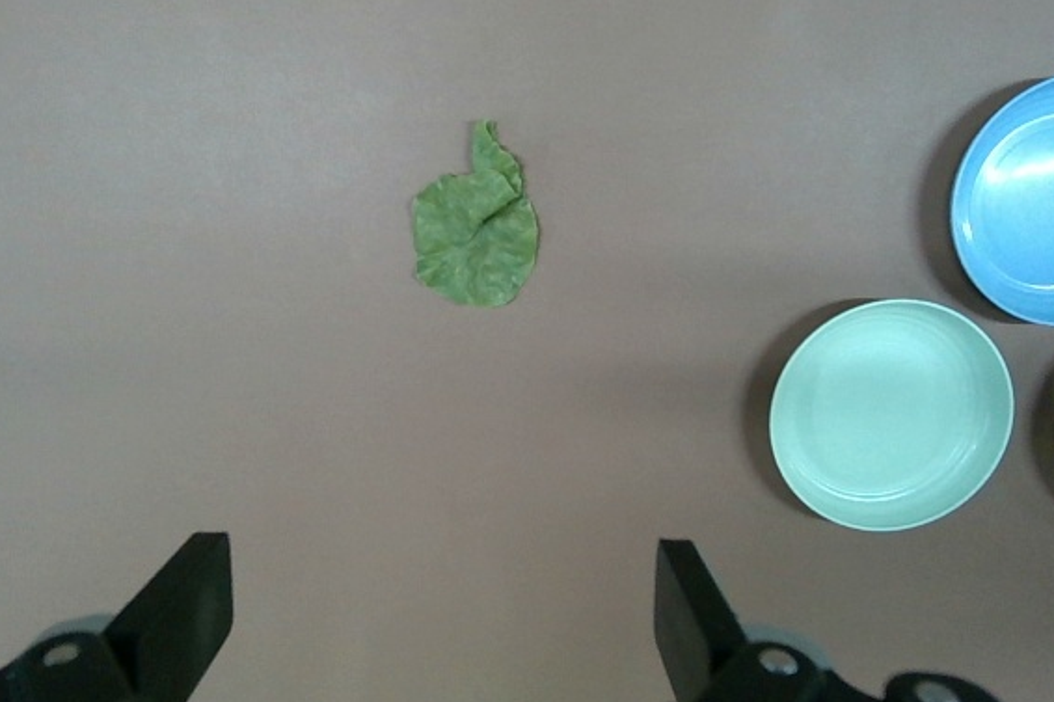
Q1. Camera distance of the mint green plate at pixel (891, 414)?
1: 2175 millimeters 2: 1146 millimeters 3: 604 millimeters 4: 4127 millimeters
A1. 3

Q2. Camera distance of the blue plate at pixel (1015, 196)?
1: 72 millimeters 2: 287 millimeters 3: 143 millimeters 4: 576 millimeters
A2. 4

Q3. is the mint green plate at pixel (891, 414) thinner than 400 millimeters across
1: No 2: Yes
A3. 2

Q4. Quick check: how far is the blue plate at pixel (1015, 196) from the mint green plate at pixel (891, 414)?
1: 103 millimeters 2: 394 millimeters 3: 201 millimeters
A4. 3

